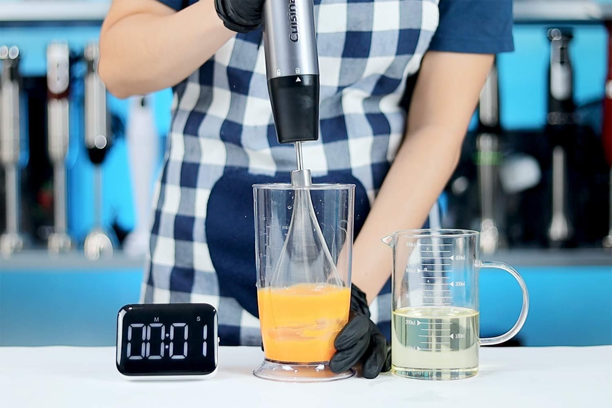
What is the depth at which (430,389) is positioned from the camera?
0.66m

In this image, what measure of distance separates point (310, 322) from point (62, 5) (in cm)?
173

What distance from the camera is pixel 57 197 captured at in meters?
2.15

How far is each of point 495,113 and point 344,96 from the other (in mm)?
1023

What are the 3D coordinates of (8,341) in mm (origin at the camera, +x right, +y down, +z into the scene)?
(-767, 355, 2029)

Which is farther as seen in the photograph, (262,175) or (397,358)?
(262,175)

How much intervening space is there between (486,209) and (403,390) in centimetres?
148

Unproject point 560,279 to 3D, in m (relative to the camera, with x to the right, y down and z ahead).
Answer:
(0.63, 0.19, 1.96)

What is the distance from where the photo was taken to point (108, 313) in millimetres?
1985

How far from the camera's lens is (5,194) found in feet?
7.11

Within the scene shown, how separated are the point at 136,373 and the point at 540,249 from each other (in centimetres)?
152

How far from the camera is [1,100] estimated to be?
2.09 metres

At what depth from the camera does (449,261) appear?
27.8 inches

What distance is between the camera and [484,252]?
1.96 metres

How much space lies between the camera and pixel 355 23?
43.1 inches

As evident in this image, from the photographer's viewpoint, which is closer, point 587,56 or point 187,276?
point 187,276

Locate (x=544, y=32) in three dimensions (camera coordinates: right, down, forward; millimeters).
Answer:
(696, -500, 2297)

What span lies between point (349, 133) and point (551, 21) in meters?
1.29

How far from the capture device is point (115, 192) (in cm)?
233

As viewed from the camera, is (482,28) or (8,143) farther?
(8,143)

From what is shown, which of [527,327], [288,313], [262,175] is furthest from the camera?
[527,327]

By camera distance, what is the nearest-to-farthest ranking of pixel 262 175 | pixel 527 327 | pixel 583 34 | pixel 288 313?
pixel 288 313
pixel 262 175
pixel 527 327
pixel 583 34

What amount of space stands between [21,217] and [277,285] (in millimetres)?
1734
